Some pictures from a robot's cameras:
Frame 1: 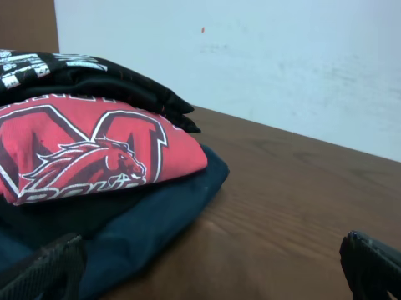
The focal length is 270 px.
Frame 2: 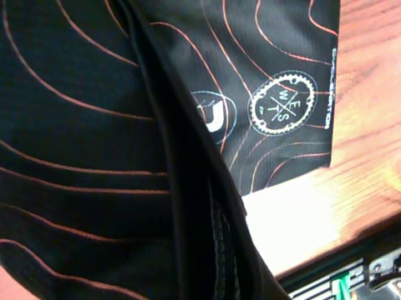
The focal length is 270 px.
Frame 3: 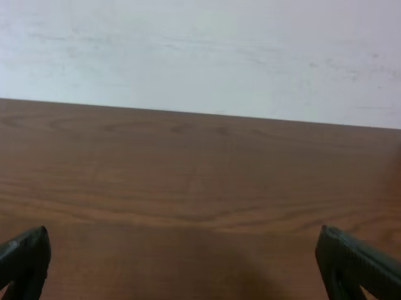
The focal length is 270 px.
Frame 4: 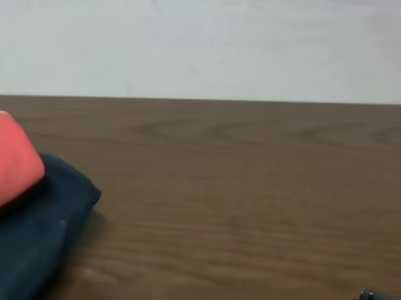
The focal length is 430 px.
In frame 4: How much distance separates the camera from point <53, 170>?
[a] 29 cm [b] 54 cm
a

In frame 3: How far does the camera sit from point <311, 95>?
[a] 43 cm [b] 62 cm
b

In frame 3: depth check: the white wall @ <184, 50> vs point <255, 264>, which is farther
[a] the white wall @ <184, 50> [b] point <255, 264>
a

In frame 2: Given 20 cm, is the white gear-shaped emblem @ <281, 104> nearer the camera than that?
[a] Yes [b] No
a

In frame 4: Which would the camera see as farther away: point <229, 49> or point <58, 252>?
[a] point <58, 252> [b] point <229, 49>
b

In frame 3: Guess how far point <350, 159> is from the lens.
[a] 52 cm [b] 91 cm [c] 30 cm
a

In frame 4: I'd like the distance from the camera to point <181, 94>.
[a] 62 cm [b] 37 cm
a

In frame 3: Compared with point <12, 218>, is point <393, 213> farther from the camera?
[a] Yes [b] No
a

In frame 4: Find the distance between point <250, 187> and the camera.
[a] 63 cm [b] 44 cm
b

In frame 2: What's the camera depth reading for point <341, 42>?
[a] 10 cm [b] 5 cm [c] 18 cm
c

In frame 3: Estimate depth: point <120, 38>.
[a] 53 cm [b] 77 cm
a

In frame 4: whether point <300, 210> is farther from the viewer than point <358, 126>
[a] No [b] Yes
a

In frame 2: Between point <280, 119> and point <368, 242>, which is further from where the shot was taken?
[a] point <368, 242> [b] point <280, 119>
a

